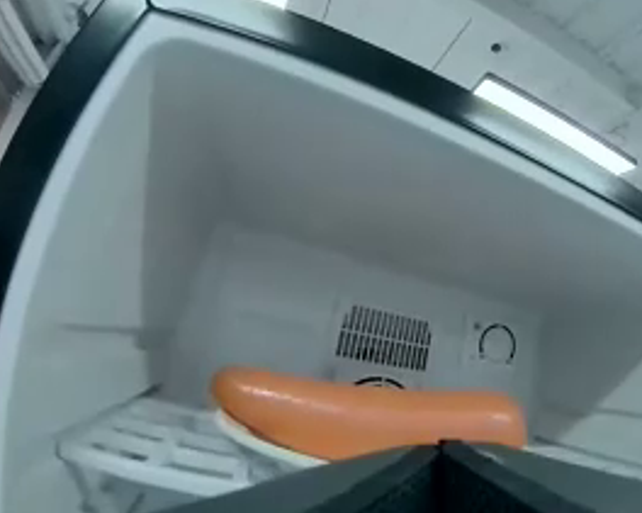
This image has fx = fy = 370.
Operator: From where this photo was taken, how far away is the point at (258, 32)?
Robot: 12.8 cm
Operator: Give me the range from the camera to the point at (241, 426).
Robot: 16.6 cm
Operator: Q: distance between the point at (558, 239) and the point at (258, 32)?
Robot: 18.3 cm
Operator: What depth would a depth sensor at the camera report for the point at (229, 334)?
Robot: 30.1 cm
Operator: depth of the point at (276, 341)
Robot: 30.6 cm
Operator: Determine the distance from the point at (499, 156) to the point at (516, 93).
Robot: 183.7 cm
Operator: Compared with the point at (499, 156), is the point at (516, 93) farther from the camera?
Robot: yes
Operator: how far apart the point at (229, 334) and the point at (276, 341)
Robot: 3.7 cm
